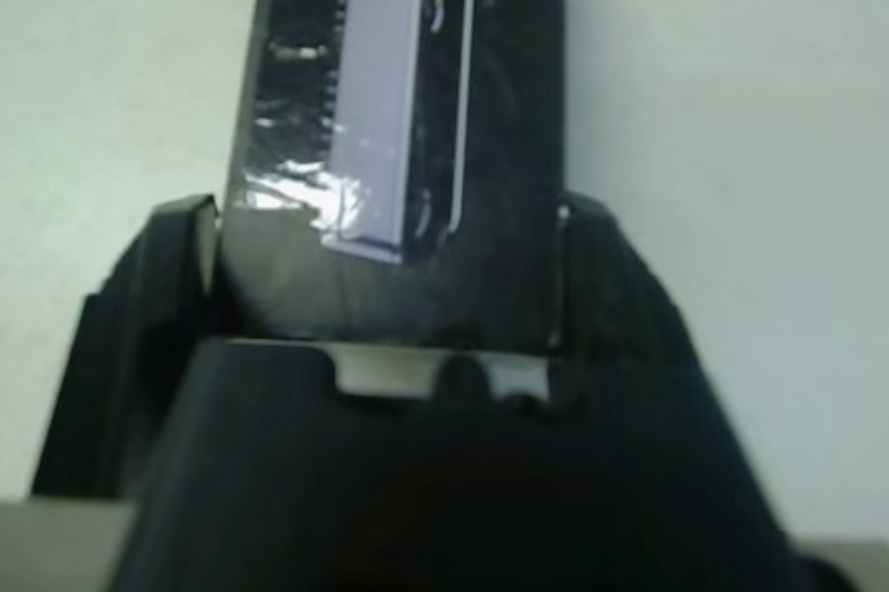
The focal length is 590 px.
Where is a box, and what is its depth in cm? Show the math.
Pixel: (399, 172)
Edges: (249, 51), (563, 69)
Apparent span = sqrt((563 - 249)**2 + (69 - 51)**2) = 315 px
Real span ~ 5.7 cm
Depth = focal length * real span / apparent span = 590 * 5.7 / 315 = 10.7 cm
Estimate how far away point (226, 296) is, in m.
0.095
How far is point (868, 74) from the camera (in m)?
0.173
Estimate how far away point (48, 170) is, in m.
0.146
